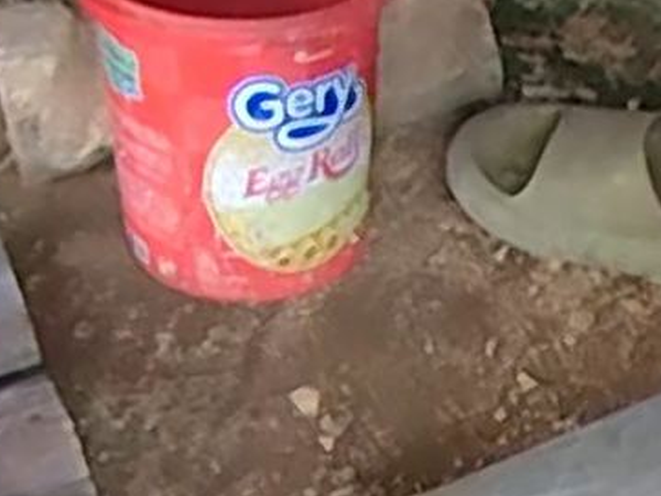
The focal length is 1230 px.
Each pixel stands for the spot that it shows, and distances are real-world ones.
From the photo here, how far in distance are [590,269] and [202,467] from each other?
239 mm

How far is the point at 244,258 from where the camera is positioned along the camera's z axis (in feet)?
2.046

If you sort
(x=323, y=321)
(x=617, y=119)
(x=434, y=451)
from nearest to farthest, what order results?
(x=434, y=451), (x=323, y=321), (x=617, y=119)

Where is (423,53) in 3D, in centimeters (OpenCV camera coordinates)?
(5.7, -11.7, 75.4)

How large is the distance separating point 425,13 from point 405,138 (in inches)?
2.98

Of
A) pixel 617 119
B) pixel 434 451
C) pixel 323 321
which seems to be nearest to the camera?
pixel 434 451

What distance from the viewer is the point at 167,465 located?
1.855ft

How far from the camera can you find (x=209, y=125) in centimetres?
58.3

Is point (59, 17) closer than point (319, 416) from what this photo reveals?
No

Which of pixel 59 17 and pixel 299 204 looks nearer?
pixel 299 204

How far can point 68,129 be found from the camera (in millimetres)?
716

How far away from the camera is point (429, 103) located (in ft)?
2.496

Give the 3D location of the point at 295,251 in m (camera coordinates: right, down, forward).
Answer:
(-0.017, 0.002, 0.629)

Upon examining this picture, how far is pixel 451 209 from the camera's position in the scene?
705mm

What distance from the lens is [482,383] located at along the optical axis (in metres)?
0.602

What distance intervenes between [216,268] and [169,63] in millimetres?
111

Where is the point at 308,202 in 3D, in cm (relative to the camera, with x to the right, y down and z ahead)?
(-1.0, -2.2, 61.6)

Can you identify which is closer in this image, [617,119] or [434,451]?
[434,451]

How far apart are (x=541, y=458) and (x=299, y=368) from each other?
0.181 m

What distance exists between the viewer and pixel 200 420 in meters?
0.586

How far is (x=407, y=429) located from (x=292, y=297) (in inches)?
3.96

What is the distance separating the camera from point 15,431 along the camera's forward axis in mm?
482

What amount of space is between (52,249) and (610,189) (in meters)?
0.296
